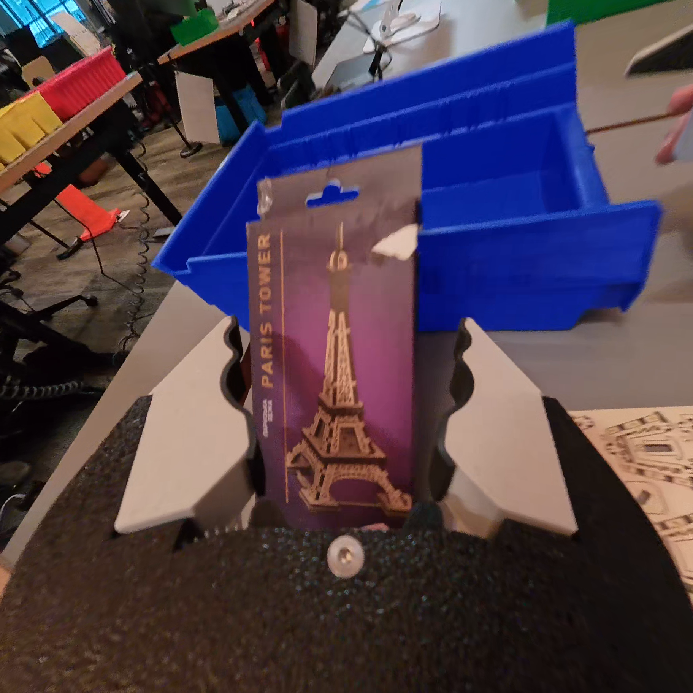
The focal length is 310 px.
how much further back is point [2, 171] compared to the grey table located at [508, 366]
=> roughly 37.0 inches
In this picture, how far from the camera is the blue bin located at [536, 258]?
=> roughly 6.0 inches
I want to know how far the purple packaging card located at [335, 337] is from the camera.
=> roughly 5.5 inches
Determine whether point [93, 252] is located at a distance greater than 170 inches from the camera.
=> no
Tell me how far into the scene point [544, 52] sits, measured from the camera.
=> roughly 9.2 inches
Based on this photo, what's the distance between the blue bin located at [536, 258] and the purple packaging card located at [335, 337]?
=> roughly 4.2 inches
